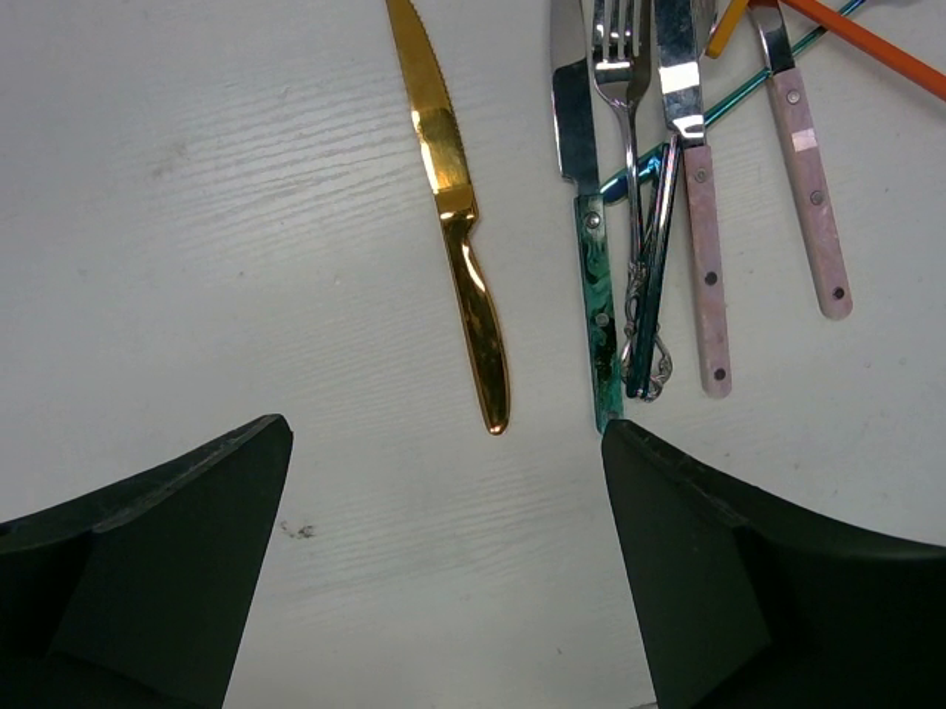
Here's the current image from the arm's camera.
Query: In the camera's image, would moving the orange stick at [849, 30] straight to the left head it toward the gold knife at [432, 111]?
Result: yes
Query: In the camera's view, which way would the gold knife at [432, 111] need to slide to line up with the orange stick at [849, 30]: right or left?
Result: right
